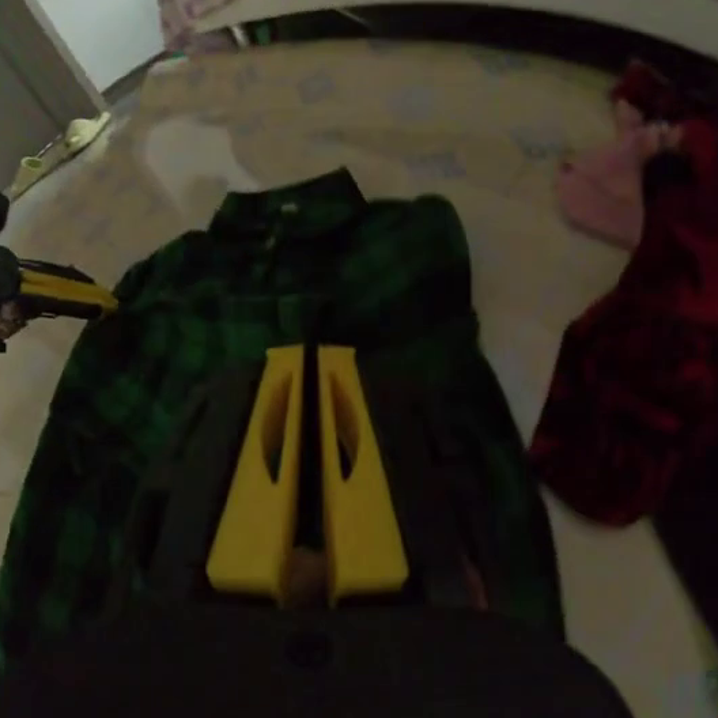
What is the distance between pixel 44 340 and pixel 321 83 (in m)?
0.720

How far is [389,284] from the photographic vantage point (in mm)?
362

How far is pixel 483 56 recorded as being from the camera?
518 mm

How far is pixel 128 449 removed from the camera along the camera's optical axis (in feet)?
1.200

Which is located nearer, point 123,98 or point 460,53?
point 460,53

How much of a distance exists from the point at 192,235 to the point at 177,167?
1.075 ft

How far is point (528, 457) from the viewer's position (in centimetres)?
28.5

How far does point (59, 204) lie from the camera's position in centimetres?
84.9

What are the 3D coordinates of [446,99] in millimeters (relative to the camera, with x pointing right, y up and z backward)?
(150, 413, -531)

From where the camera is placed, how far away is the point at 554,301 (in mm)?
363

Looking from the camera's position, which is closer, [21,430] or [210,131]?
[21,430]

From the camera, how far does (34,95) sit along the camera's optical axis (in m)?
1.225

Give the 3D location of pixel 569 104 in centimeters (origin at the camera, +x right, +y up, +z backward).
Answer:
(31.4, 36.3, -44.2)

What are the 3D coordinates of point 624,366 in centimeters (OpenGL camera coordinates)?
(21.4, -0.6, -26.9)

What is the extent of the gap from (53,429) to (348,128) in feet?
2.123

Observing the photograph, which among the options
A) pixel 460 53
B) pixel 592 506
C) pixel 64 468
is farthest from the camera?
pixel 460 53

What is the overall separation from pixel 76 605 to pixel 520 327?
1.781 feet

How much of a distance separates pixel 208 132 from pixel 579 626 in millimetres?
1001

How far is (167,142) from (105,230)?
290mm

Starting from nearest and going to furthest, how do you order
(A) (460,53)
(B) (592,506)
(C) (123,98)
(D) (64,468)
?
(B) (592,506) → (D) (64,468) → (A) (460,53) → (C) (123,98)

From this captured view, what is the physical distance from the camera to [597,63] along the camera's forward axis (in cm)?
42.5

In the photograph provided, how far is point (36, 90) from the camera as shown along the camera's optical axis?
1.213 meters
